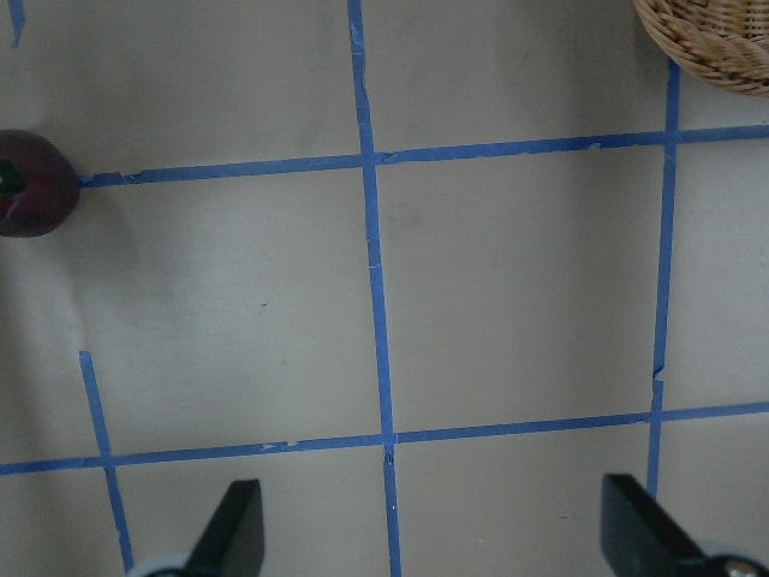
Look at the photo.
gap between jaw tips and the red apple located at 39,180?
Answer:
13.6 inches
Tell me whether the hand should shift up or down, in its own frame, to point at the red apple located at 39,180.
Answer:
up
